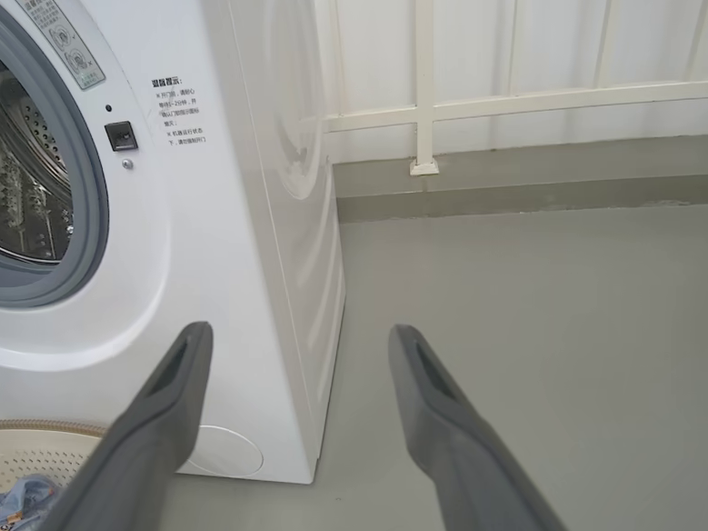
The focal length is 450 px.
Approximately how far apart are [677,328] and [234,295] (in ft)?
2.30

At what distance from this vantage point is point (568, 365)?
2.327 ft

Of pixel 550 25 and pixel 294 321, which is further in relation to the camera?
pixel 550 25

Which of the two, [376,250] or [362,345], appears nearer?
[362,345]

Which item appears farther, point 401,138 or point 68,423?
point 401,138

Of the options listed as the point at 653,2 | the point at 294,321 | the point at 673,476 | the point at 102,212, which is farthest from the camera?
the point at 653,2

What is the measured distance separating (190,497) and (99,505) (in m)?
0.59

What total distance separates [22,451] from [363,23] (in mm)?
1082

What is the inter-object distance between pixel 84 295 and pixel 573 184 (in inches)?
40.37

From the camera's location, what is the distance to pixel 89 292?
1.395 feet

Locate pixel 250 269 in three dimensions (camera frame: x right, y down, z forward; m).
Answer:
(-0.085, 0.003, 0.369)

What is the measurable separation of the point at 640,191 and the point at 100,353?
1.12 m

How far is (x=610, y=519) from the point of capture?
1.699 feet

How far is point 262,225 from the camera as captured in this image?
1.207 ft

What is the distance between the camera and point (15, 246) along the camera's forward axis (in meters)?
0.48

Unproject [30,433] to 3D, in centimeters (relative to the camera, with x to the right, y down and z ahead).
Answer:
(-40.3, 21.2, 51.5)

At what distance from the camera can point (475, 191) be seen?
1.12 m

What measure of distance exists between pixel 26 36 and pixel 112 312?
0.26 metres

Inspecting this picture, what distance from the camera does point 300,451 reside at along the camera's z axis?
504 mm

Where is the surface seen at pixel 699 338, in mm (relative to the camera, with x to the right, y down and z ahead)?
(504, 107, 733)

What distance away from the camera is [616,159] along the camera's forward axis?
1.16 meters

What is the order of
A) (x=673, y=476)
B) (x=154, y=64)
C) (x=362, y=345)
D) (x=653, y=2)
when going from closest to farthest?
1. (x=154, y=64)
2. (x=673, y=476)
3. (x=362, y=345)
4. (x=653, y=2)

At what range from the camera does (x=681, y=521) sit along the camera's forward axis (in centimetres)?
51.1
